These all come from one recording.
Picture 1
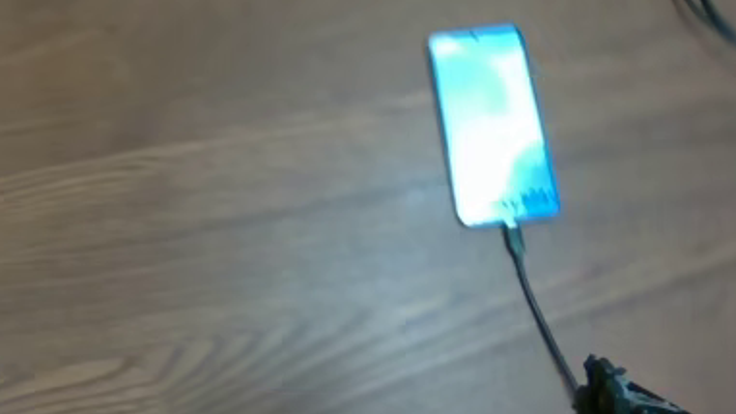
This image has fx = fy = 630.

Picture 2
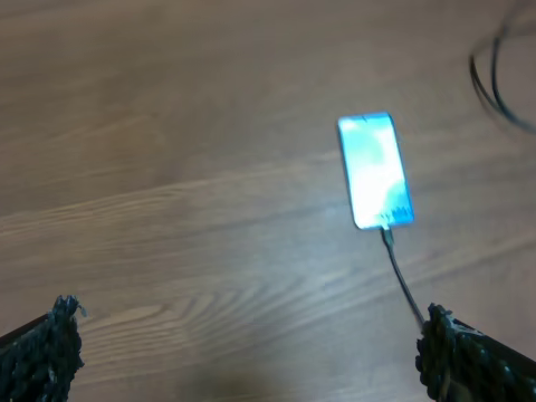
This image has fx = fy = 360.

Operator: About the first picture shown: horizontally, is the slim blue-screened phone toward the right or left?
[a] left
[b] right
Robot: [b] right
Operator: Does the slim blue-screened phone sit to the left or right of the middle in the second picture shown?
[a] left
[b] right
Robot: [b] right
